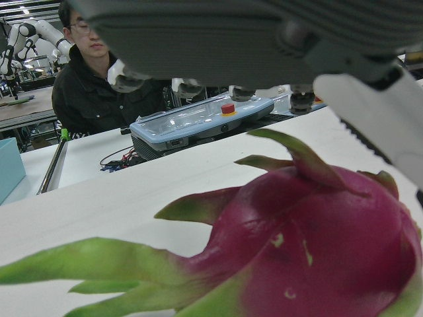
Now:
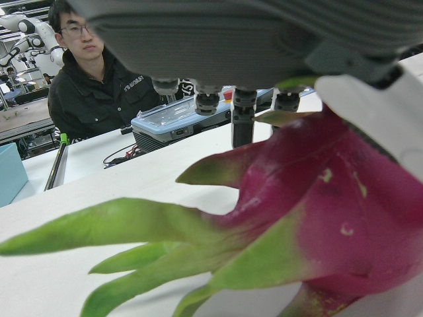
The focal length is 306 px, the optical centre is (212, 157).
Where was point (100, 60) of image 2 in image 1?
[106, 58]
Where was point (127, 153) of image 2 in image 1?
[124, 156]
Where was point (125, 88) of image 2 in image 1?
hidden
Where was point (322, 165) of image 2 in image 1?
[276, 229]
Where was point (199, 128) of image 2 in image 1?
[195, 139]
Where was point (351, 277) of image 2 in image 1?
out of view
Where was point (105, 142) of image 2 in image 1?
[104, 142]
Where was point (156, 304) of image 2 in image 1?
out of view
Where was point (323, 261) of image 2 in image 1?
out of view
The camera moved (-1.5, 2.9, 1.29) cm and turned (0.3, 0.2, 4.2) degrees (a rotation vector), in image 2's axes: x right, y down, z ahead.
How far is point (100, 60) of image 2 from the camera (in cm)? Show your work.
Match in image 1: (106, 58)
Lens distortion: small
Corrected for the turn = (106, 58) rotated by (-0.3, -0.2, -4.2) degrees = (98, 68)
Parallax in y = 68 - 60 = 8 px, too small to triangulate
Estimated depth: about 136.6 cm
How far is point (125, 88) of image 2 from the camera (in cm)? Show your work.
Match in image 1: hidden, so can't triangulate
Estimated depth: about 140.5 cm
